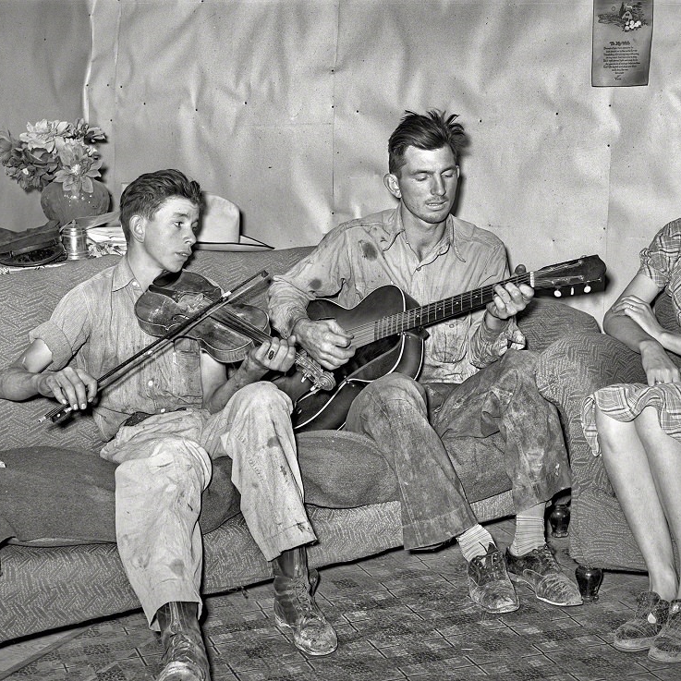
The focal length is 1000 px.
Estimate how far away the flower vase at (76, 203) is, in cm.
352.1
